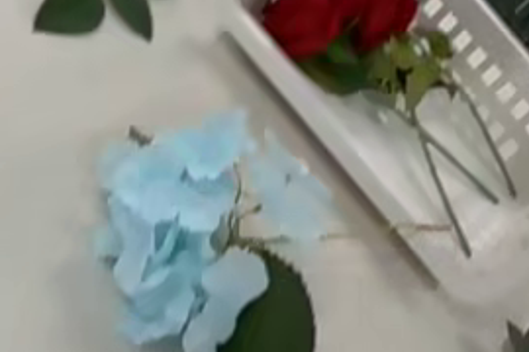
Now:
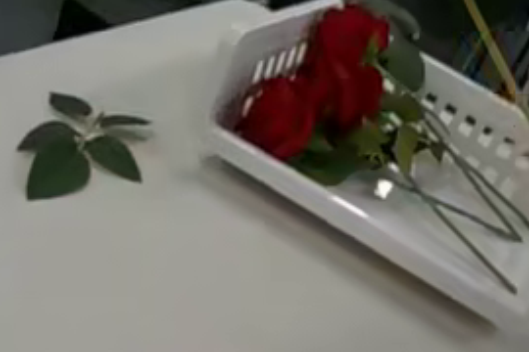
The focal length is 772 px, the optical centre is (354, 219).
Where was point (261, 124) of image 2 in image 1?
[285, 16]
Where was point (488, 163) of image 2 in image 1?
[498, 119]
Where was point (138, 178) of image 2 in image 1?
[148, 37]
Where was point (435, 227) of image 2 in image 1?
[422, 167]
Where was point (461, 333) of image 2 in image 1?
[404, 278]
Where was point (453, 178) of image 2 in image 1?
[460, 124]
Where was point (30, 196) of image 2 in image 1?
[36, 28]
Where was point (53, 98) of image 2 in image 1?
out of view
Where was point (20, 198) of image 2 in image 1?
[27, 27]
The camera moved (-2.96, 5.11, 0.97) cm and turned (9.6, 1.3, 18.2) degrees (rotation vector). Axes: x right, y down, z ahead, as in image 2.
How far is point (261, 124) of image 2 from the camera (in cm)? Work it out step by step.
Same point in image 1: (285, 16)
Lens distortion: small
With the camera's turn undone = (285, 16) rotated by (-9.6, -1.3, -18.2) degrees = (231, 181)
Parallax in y = 181 − 124 = 57 px
Pixels from centre = 181 − 219 = -38 px
Depth = (focal length × move down − pixels from centre × move ahead) ÷ parallax = (772 × 5.11 − (-38) × 0.97) ÷ 57 = (3944.92 − (-36.86)) ÷ 57 = 3981.78 ÷ 57 = 69.9 cm
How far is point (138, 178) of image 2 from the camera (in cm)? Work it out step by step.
Same point in image 1: (148, 37)
Lens distortion: small
With the camera's turn undone = (148, 37) rotated by (-9.6, -1.3, -18.2) degrees = (107, 241)
Parallax in y = 241 − 178 = 63 px
Pixels from centre = 241 − 219 = 22 px
Depth = (focal length × move down − pixels from centre × move ahead) ÷ parallax = (772 × 5.11 − 22 × 0.97) ÷ 63 = (3944.92 − 21.34) ÷ 63 = 3923.58 ÷ 63 = 62.3 cm
